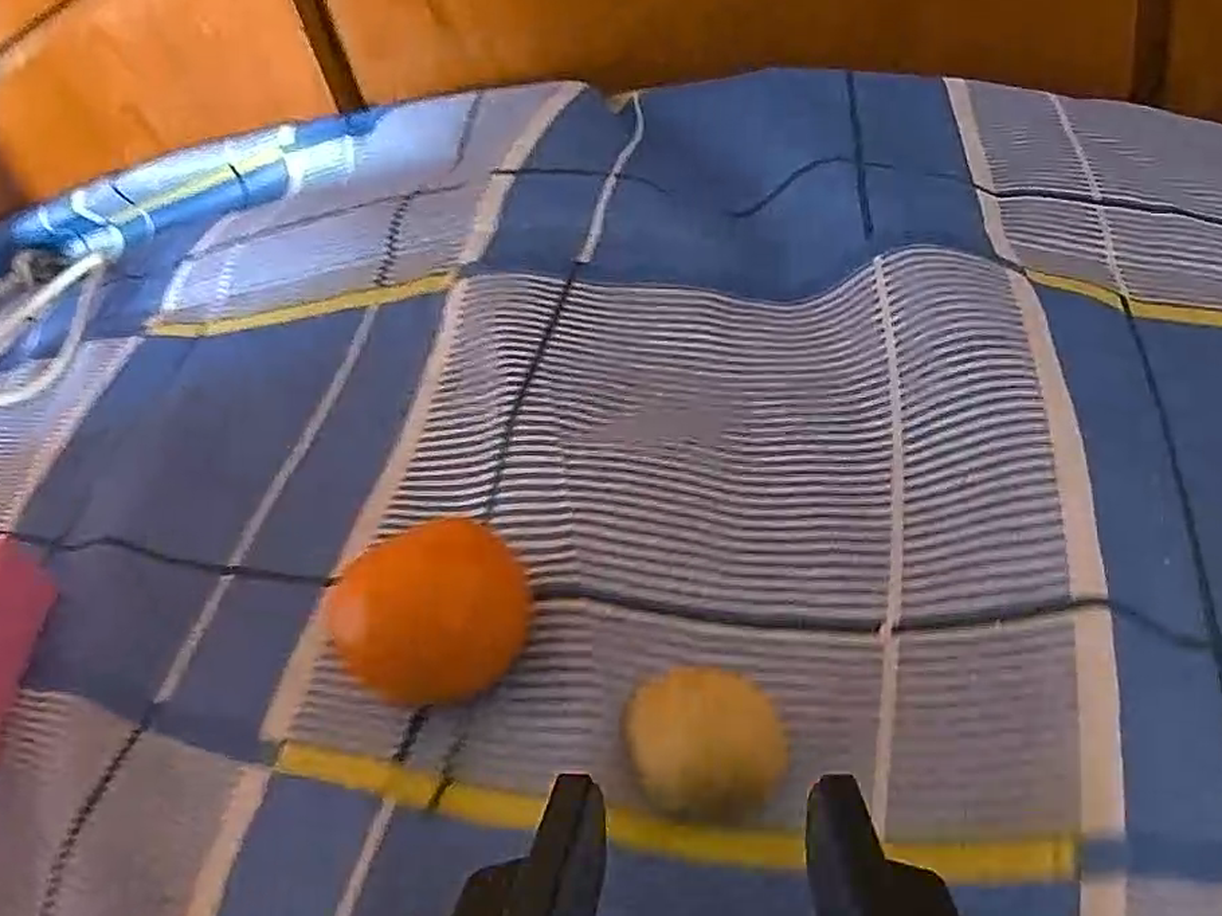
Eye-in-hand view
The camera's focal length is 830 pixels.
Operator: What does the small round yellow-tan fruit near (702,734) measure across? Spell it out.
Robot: one inch
